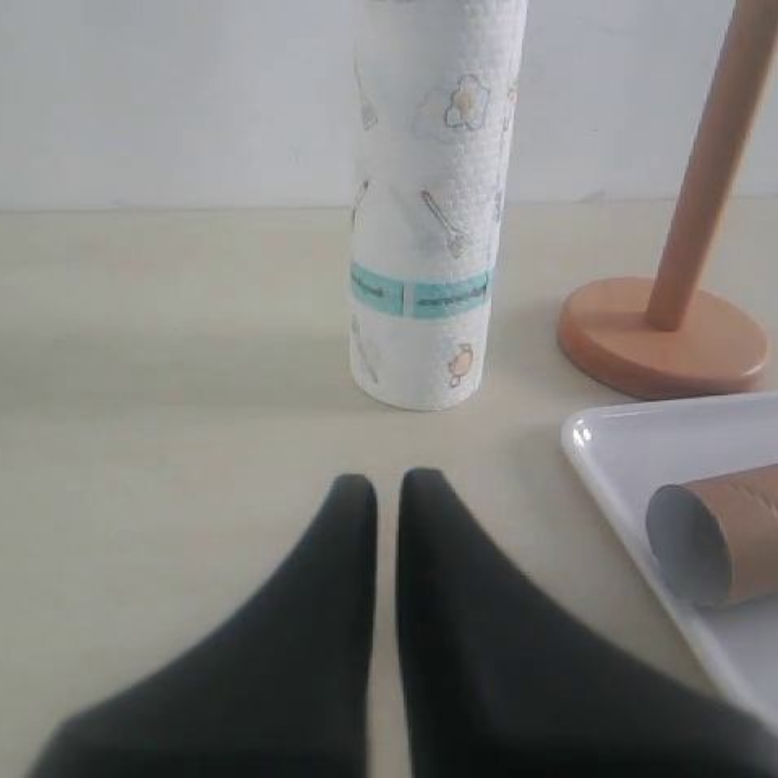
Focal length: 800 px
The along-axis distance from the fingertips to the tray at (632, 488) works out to 0.247 m.
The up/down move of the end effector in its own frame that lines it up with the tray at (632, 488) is 0.130 m down.
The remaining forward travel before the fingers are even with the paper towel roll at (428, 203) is 0.282 m.
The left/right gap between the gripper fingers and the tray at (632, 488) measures 0.120 m to the right.
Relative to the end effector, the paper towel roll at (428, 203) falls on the right.
